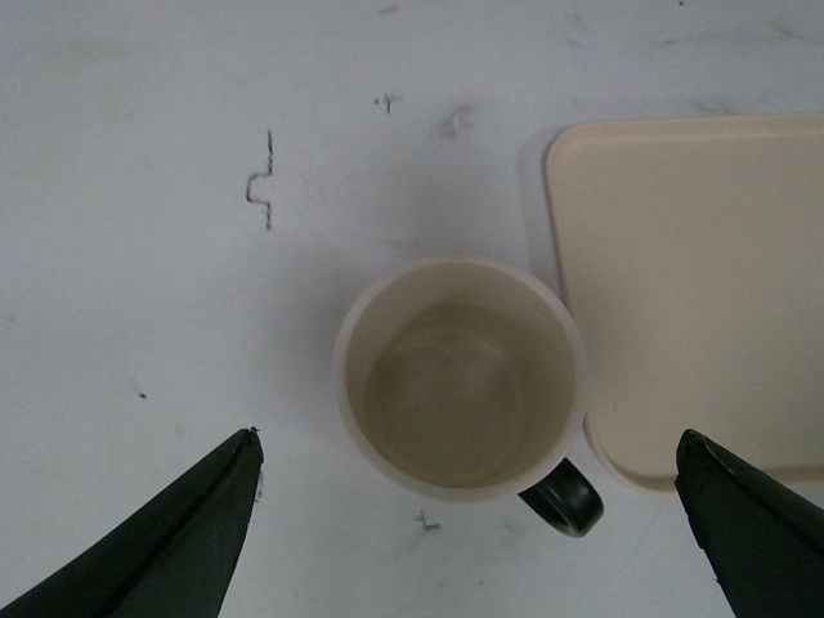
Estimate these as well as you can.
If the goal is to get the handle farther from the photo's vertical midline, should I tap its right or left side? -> left
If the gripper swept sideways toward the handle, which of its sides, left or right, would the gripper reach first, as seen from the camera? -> left
